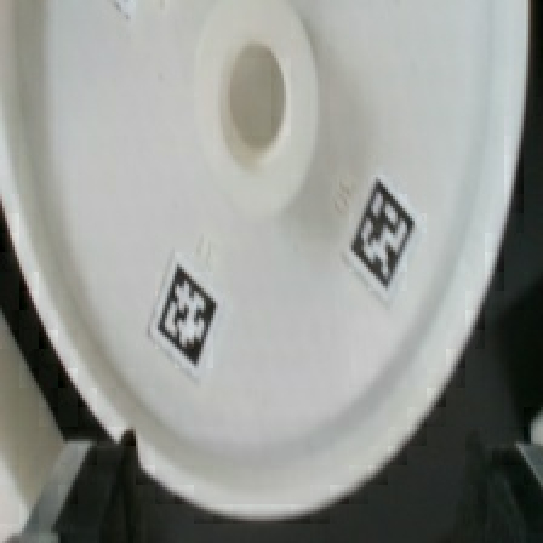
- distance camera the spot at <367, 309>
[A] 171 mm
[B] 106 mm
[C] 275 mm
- A
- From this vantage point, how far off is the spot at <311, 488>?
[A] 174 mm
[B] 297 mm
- A
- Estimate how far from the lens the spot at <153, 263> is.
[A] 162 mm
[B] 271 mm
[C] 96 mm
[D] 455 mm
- A
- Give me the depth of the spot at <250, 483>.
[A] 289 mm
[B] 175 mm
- B
